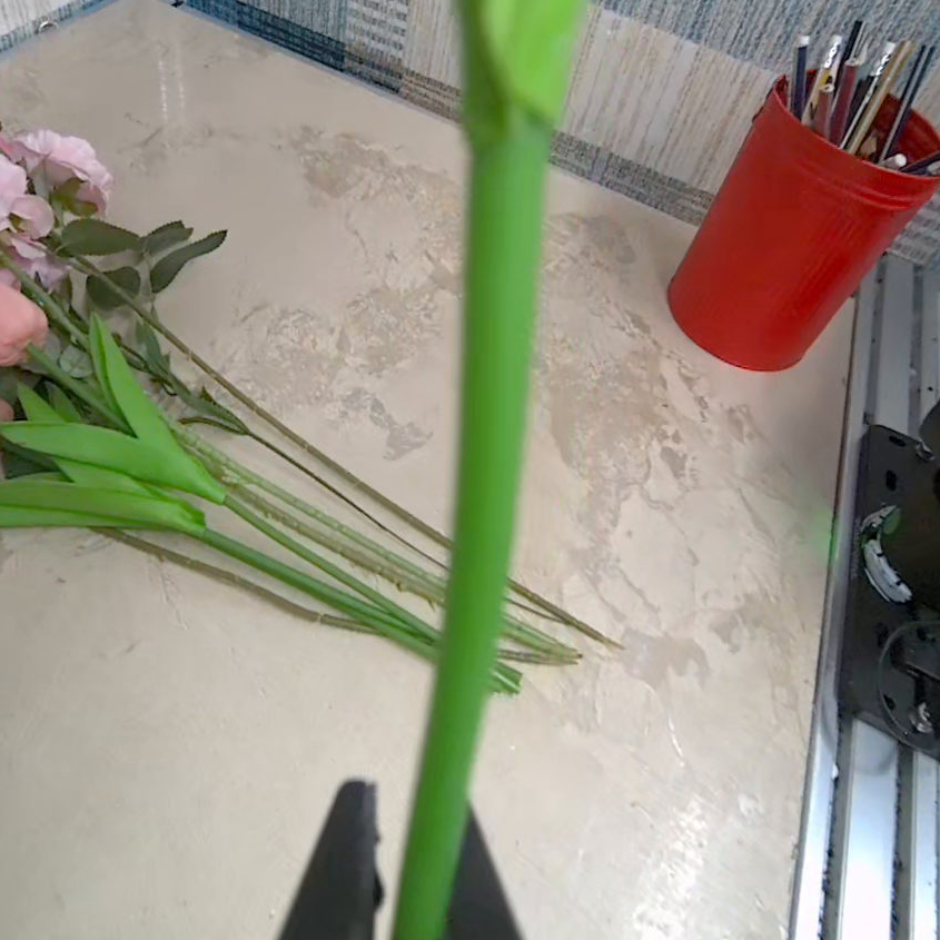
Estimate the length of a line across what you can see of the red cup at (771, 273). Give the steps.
Real size ≈ 14.9 cm
Edges: (720, 357), (846, 153)
Apparent size = √((846 − 720)² + (357 − 153)²) = 240 px
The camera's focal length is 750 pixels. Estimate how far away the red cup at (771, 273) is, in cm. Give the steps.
Depth = focal length × real size / apparent size = 750 × 14.9 / 240 = 46.6 cm
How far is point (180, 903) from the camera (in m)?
0.293
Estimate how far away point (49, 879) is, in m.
0.292
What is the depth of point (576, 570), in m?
0.411
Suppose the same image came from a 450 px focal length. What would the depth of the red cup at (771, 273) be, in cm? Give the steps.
Depth = focal length × real size / apparent size = 450 × 14.9 / 240 = 27.9 cm
